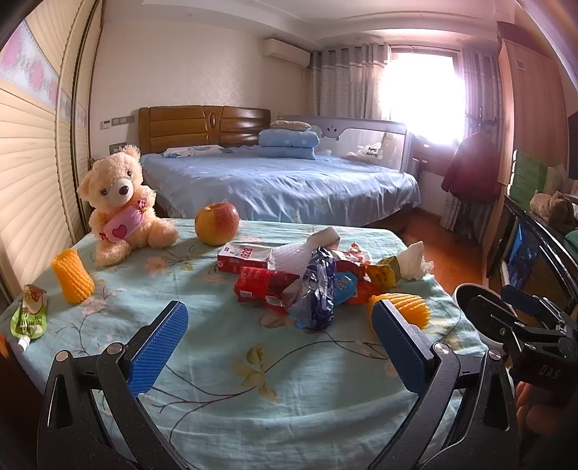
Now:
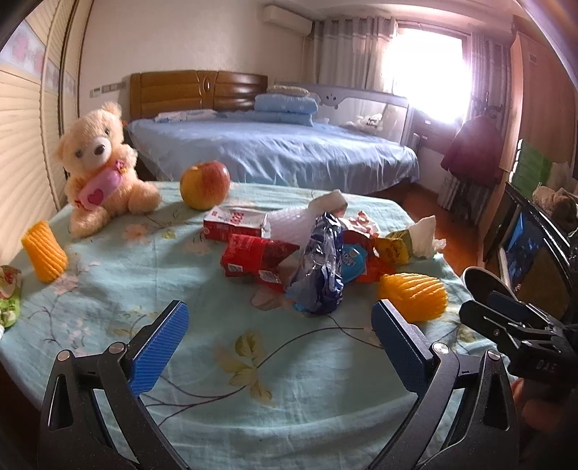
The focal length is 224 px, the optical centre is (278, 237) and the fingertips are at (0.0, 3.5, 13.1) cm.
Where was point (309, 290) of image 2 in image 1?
[305, 310]
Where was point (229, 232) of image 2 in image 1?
[240, 265]
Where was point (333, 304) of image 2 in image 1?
[326, 320]
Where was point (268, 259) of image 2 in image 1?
[274, 287]
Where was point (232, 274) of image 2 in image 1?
[244, 299]
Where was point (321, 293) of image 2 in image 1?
[315, 312]
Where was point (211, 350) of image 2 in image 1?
[228, 359]
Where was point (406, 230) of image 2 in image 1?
[394, 257]
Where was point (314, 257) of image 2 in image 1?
[309, 283]
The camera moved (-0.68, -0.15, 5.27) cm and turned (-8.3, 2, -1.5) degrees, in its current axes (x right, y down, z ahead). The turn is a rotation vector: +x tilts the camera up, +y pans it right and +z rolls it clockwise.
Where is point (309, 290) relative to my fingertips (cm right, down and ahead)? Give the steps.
In image 1: (305, 310)
Lens distortion: too large to triangulate
Depth by eye ≈ 18.9 cm
Right of the camera ≈ 2.7 cm
Down from the camera ≈ 4.6 cm
Offset = (right, down, depth) − fingertips = (2.7, 4.6, 18.9) − (0.0, 3.5, 13.1) = (2.7, 1.1, 5.8) cm
Is that point where the fingertips would close? no
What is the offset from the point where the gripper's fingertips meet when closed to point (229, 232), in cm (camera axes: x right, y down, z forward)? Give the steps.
In image 1: (240, 265)
Lens distortion: small
Without the rotation = (240, 265) rotated by (8.3, -2, 1.5) degrees = (232, 231)
Parallax in x = 232 − 229 = 3 px, too small to triangulate
Depth by eye ≈ 30.4 cm
Right of the camera ≈ -6.8 cm
Down from the camera ≈ -0.7 cm
Offset = (right, down, depth) − fingertips = (-6.8, -0.7, 30.4) − (0.0, 3.5, 13.1) = (-6.8, -4.2, 17.3) cm
Is that point where the fingertips would close? no
